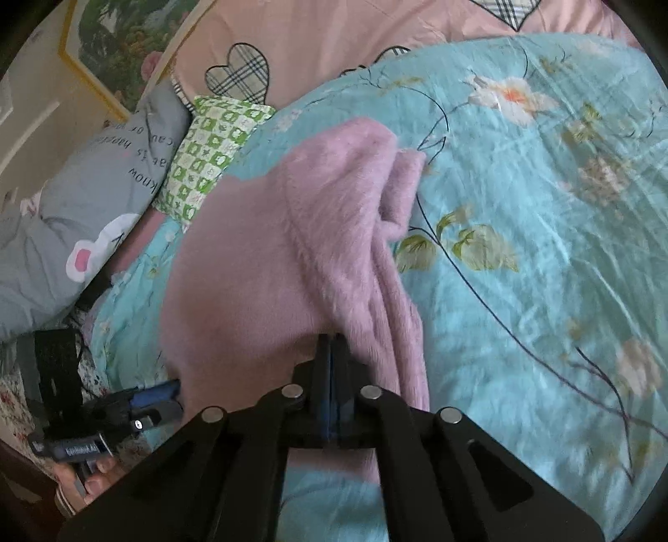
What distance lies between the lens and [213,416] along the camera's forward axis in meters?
0.064

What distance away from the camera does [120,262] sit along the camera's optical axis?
0.501 meters

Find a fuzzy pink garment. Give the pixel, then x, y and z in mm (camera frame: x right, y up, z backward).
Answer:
(292,259), at (-21, 8, -138)

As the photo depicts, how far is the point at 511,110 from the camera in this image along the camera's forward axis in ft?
0.579

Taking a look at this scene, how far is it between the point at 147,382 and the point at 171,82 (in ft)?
2.484

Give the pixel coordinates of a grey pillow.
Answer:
(75, 225)

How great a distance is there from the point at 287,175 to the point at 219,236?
0.072 meters

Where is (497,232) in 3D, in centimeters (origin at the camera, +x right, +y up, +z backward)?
(10.4, 2.7, -13.5)

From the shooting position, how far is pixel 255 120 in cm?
50.9

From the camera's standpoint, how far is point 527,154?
150mm

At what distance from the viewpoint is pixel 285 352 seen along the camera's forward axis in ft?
0.405

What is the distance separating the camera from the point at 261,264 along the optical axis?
0.488ft

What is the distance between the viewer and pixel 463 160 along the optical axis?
0.587ft

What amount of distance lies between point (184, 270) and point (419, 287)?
7.28 inches

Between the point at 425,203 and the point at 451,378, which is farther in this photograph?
the point at 425,203

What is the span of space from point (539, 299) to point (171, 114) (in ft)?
2.698

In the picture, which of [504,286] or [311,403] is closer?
[311,403]

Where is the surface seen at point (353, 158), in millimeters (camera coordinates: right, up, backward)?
(16, 82, -167)

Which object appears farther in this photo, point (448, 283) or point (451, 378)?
point (448, 283)
